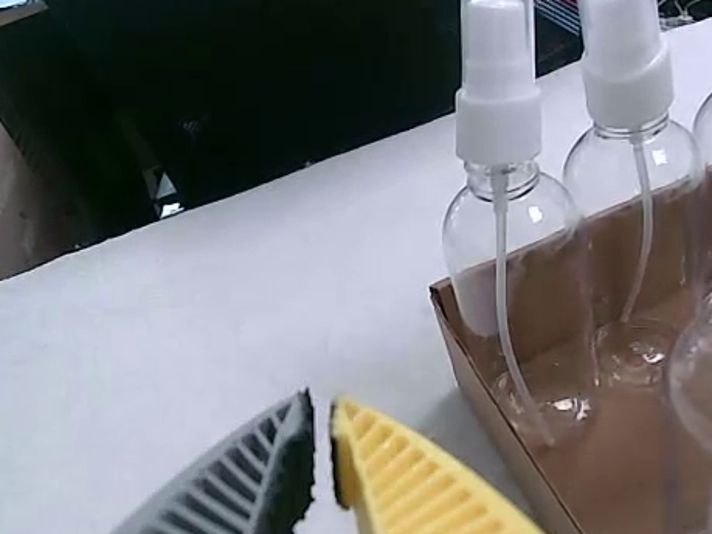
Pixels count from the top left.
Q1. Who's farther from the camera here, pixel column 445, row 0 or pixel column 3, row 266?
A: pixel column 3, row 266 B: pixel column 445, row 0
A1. A

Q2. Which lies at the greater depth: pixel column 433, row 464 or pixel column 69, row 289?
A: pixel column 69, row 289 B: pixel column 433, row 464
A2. A

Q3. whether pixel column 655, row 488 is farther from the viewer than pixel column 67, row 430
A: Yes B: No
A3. B

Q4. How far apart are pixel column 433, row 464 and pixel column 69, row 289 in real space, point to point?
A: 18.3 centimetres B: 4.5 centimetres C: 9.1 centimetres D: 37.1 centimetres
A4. D

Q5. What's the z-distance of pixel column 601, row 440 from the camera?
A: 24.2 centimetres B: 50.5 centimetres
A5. A

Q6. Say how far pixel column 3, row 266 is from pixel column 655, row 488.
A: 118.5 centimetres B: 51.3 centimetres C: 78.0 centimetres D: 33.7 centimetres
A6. A

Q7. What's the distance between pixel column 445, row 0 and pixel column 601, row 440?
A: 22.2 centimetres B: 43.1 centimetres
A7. B

